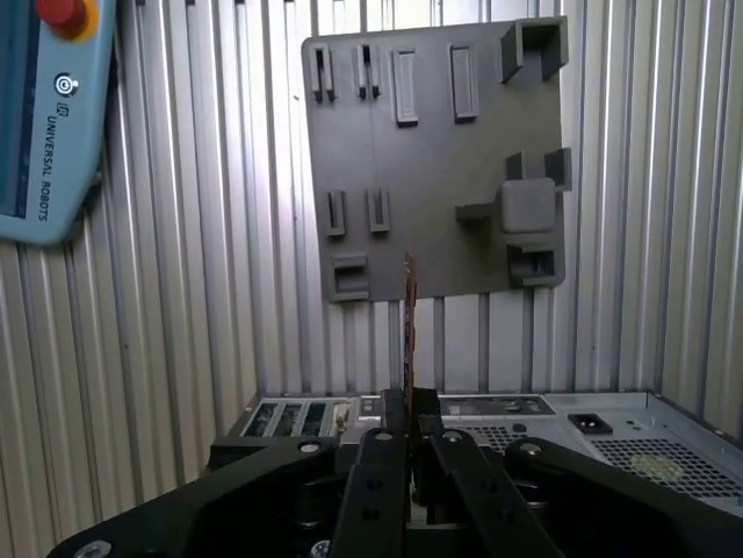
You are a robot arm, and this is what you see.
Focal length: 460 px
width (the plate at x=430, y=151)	200 mm
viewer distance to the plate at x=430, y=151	375 mm
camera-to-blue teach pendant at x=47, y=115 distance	340 mm
